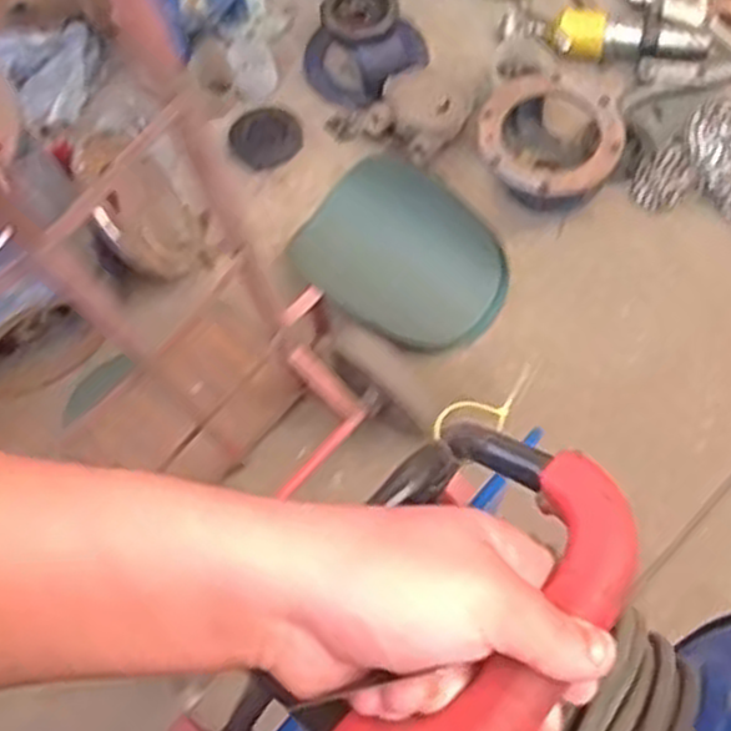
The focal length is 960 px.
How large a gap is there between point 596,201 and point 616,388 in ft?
1.171

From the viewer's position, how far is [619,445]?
1566 mm

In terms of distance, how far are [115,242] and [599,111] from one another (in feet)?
2.787

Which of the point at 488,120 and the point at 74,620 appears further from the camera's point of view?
the point at 488,120

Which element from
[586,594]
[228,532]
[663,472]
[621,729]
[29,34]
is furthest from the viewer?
[29,34]

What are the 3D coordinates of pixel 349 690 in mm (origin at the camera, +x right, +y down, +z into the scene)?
(-5, 118, 370)

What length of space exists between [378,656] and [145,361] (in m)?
1.367

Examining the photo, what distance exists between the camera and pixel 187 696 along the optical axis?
2.777ft

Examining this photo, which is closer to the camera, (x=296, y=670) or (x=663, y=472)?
(x=296, y=670)

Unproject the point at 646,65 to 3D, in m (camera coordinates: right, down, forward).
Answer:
(0.537, -0.572, 1.761)

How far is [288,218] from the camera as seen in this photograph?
1.765 metres

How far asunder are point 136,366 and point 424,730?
134.6 cm

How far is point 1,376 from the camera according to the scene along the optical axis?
1.365m

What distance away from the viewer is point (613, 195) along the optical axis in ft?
5.576

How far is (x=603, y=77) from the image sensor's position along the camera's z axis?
1759mm

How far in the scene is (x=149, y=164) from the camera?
1.725m

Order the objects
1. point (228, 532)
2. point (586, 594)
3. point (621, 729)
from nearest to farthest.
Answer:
point (228, 532) → point (586, 594) → point (621, 729)

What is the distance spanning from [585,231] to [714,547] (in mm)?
569

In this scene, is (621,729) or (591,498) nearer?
(591,498)

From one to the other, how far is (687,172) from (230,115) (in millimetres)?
863

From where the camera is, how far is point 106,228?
5.085ft

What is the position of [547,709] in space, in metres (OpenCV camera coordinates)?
(0.070, 0.130, 0.383)

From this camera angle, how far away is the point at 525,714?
0.371m
